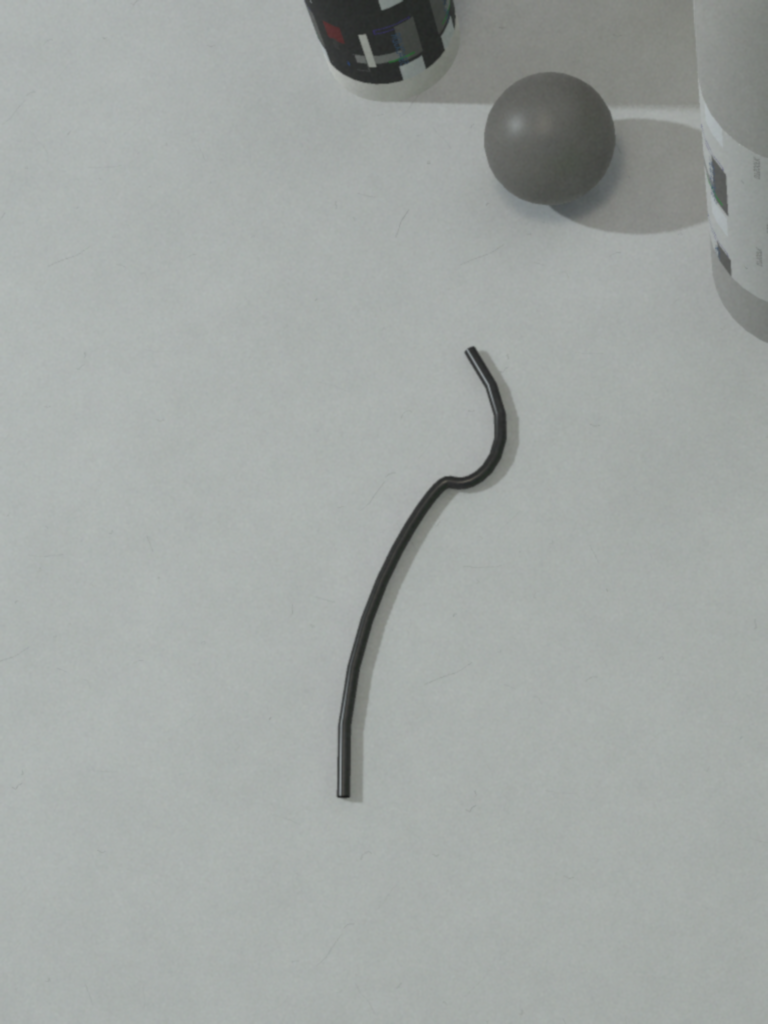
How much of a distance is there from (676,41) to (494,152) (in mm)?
115

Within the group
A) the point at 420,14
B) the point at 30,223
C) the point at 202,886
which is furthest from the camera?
the point at 30,223

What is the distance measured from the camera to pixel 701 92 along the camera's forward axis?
748 millimetres

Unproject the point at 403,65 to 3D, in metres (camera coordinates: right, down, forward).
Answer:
(0.009, -0.199, 0.927)

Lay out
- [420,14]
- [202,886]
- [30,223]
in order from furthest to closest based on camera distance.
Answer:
[30,223] > [420,14] > [202,886]

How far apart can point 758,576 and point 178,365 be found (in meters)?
0.272

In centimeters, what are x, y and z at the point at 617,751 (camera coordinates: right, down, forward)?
(9.3, 9.5, 82.7)

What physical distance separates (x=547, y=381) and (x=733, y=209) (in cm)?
13.2

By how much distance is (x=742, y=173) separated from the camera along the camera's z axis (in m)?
0.756

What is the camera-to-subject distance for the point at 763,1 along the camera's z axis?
65.6 centimetres

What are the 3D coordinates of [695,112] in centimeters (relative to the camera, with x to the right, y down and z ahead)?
(13.8, -17.7, 92.2)

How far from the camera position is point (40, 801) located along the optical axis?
0.864 metres

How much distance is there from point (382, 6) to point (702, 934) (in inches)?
15.99

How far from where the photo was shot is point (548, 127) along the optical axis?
870mm

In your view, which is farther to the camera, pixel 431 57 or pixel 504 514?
pixel 431 57

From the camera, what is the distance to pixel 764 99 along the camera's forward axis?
69.9 centimetres

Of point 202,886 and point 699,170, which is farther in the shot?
point 699,170

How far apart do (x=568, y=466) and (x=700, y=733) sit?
0.127 meters

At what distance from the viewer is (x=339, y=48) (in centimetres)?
92.1

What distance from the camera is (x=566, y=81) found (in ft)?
2.888

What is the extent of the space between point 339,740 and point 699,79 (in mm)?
297

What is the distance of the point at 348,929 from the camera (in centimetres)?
82.2

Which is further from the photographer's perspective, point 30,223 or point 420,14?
point 30,223
